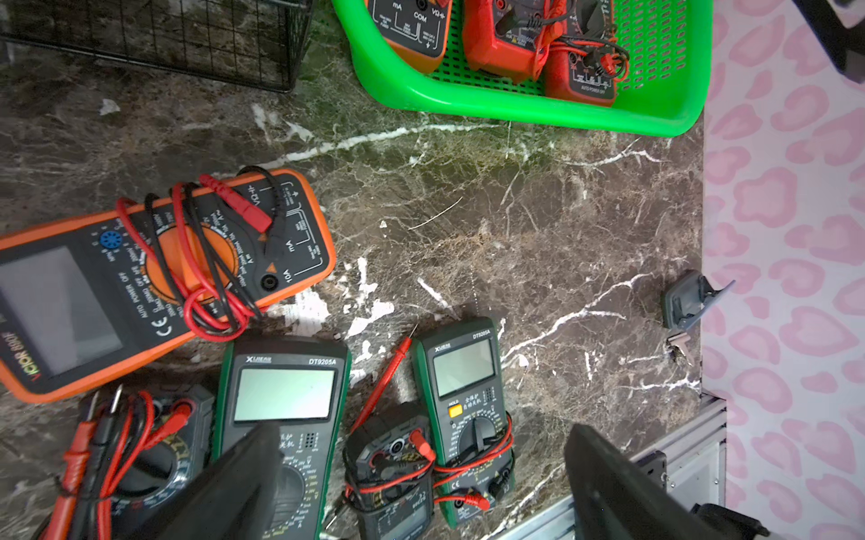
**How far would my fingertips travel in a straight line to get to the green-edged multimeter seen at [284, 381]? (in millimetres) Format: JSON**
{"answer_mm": 158}

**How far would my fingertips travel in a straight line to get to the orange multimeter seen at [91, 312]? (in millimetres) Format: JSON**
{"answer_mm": 187}

